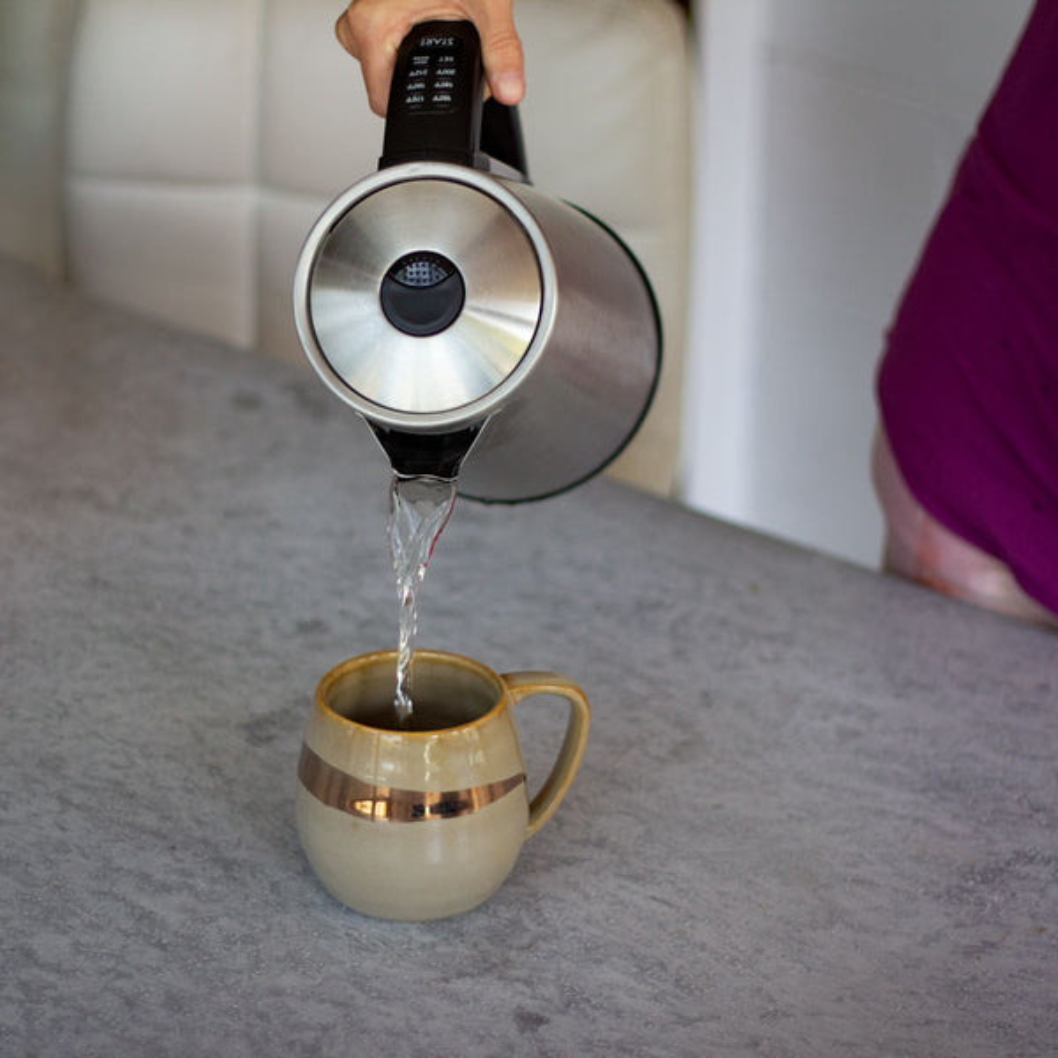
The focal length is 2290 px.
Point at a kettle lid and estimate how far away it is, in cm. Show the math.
Position in the image: (418, 293)
Edges: (369, 417), (468, 170)
Apparent size = √((468 - 369)² + (417 - 170)²) = 266 px
True size ≈ 11.4 cm
Depth = focal length · true size / apparent size = 2290 · 11.4 / 266 = 98.1 cm
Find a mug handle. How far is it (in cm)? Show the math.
Position in the image: (568, 745)
Edges: (551, 672), (554, 813)
Apparent size = √((554 - 551)² + (813 - 672)²) = 141 px
True size ≈ 6.7 cm
Depth = focal length · true size / apparent size = 2290 · 6.7 / 141 = 108.8 cm
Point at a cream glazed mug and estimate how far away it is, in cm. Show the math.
Position in the image: (424, 782)
Edges: (321, 880), (551, 672)
Apparent size = √((551 - 321)² + (880 - 672)²) = 310 px
True size ≈ 13.9 cm
Depth = focal length · true size / apparent size = 2290 · 13.9 / 310 = 102.7 cm
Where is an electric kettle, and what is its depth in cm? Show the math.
Position in the image: (475, 297)
Edges: (401, 46), (552, 494)
Apparent size = √((552 - 401)² + (494 - 46)²) = 473 px
True size ≈ 20.5 cm
Depth = focal length · true size / apparent size = 2290 · 20.5 / 473 = 99.2 cm
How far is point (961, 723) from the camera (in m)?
1.286
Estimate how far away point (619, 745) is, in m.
1.240
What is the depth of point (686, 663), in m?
1.349
